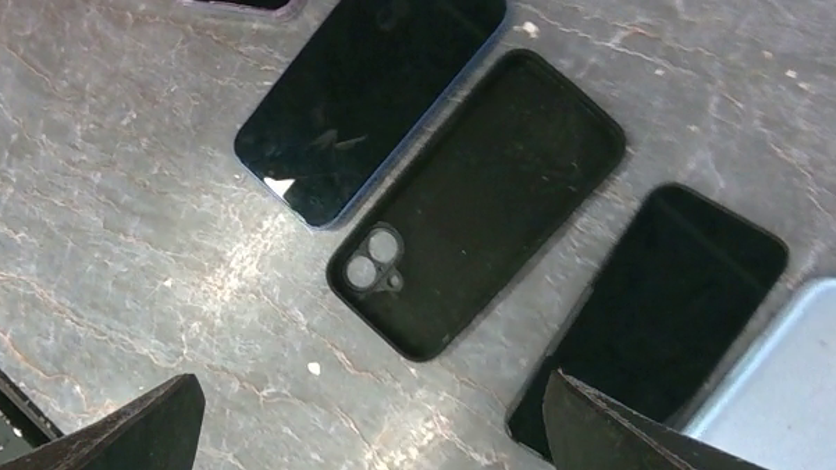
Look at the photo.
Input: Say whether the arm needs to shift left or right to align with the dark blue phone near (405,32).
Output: right
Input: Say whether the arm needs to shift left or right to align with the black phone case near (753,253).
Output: right
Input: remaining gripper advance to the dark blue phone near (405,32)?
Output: approximately 0.215 metres
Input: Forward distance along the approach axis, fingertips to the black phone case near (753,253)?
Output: approximately 0.115 metres
